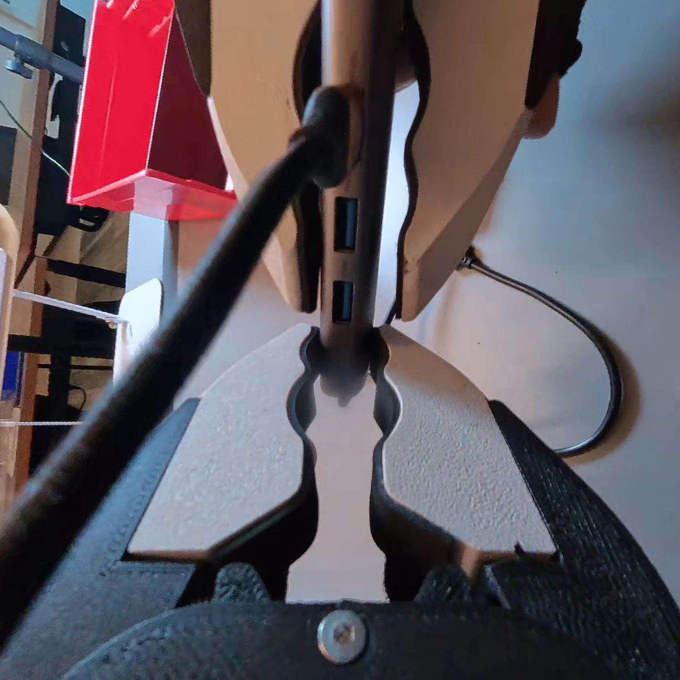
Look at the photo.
* **the grey hub at <343, 253> distance from viewpoint:** 100 mm
* **the stand at <145, 317> distance from the spot at <375, 510>:** 529 mm
* **the red box at <124, 86> depth from viewpoint:** 473 mm
